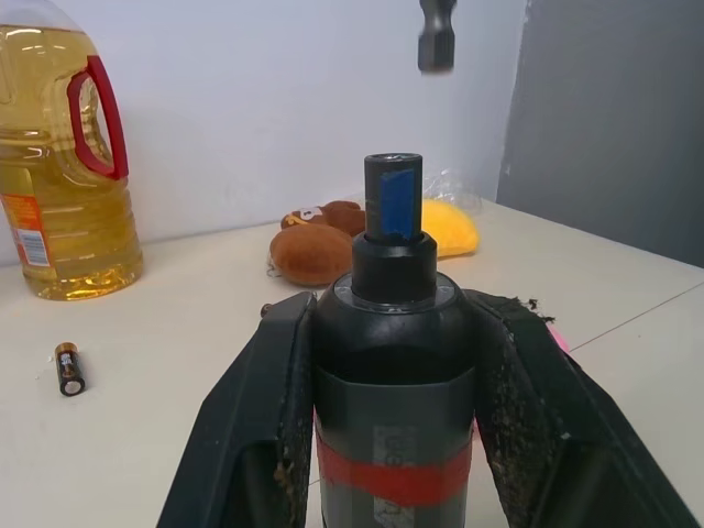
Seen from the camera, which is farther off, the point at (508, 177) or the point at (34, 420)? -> the point at (508, 177)
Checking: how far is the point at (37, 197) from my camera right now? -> 34.3 centimeters
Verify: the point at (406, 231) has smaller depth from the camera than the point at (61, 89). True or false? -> true
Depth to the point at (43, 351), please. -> 31.4 centimeters
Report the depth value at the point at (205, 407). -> 6.6 centimeters
